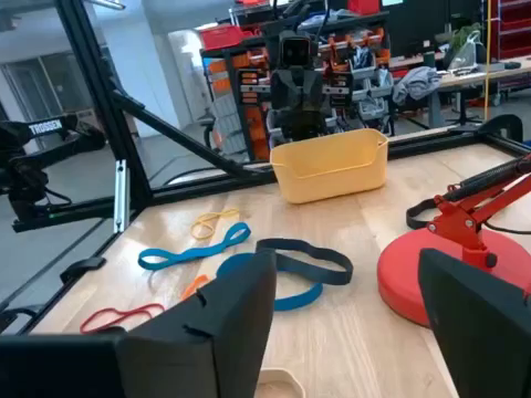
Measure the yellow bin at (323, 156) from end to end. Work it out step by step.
True span ≈ 18.0 cm
Endpoints: (276, 177), (386, 155)
Apparent span = sqrt((386 - 276)^2 + (177 - 155)^2) = 112 px
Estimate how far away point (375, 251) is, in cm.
43.7
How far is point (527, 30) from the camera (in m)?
3.396
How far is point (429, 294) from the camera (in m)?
0.098
